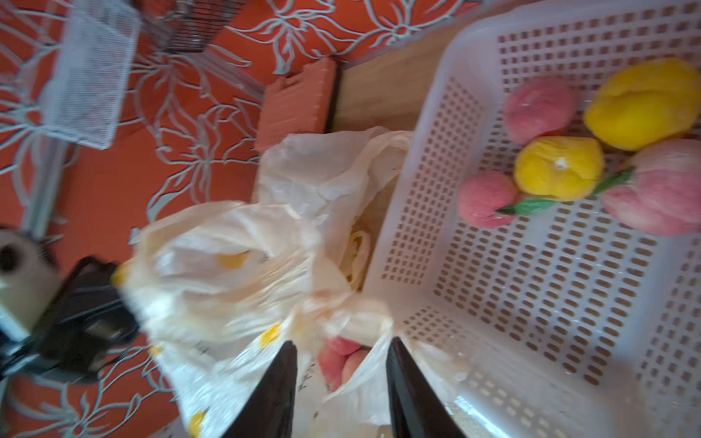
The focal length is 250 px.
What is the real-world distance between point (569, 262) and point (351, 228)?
31.7 centimetres

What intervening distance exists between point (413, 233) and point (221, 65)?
729mm

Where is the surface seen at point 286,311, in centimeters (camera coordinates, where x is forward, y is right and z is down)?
(19.8, -4.6, 7.4)

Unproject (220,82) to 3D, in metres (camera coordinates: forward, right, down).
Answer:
(0.737, -0.369, -0.368)

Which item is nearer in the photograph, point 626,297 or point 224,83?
point 626,297

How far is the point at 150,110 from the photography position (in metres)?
0.627

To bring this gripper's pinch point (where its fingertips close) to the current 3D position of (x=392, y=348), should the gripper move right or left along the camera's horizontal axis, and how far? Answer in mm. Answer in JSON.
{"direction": "right", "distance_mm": 18}

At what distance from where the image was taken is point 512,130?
279mm

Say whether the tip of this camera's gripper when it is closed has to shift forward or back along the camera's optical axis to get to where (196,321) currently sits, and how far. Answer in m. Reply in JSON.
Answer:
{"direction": "forward", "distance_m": 0.096}

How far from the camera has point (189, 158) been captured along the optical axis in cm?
70.0

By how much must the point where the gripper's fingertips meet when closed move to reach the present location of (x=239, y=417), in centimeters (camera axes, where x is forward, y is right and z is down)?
(-3.4, -2.7, -0.3)

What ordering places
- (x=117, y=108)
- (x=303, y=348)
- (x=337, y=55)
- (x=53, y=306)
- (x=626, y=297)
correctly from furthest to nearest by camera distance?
(x=337, y=55), (x=117, y=108), (x=626, y=297), (x=53, y=306), (x=303, y=348)

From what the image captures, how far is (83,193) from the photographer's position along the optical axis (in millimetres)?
554

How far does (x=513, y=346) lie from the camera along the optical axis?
278 mm

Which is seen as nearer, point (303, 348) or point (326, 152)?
point (303, 348)

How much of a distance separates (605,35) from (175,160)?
0.836 meters

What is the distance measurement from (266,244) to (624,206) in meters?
0.312

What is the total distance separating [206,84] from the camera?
2.335ft

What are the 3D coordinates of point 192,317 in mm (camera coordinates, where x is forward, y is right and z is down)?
(191, -117, 75)

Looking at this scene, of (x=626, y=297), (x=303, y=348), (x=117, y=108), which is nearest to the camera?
(x=303, y=348)

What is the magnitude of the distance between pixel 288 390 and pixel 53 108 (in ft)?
2.035

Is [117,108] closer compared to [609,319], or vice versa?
[609,319]

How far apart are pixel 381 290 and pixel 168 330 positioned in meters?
0.220

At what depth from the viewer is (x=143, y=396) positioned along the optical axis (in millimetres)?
664

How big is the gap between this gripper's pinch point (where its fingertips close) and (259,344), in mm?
120

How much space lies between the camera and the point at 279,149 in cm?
55.9

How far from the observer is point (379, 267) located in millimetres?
305
